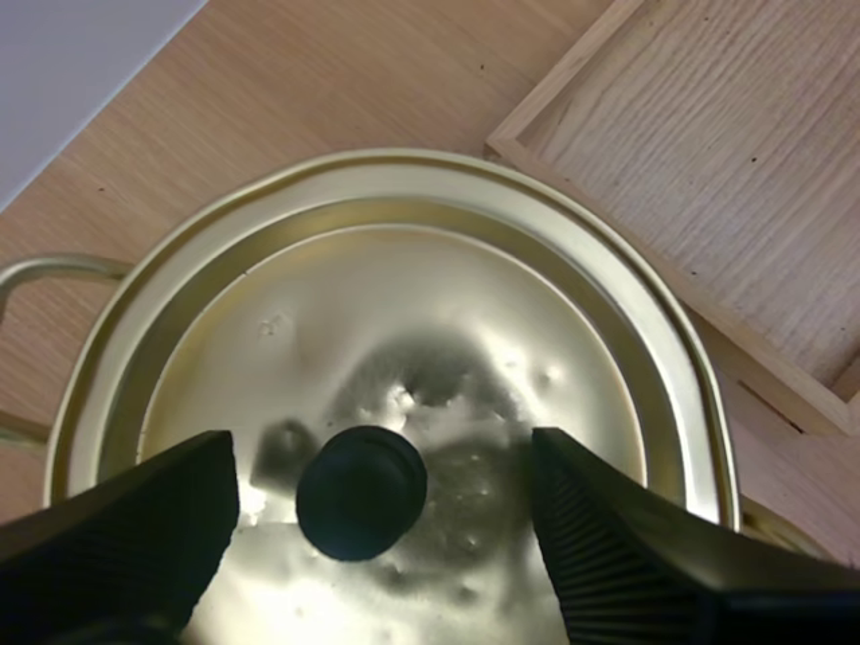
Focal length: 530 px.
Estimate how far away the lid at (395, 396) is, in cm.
13.3
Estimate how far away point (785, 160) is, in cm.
19.9
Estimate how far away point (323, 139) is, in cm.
21.9
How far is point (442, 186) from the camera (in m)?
0.14
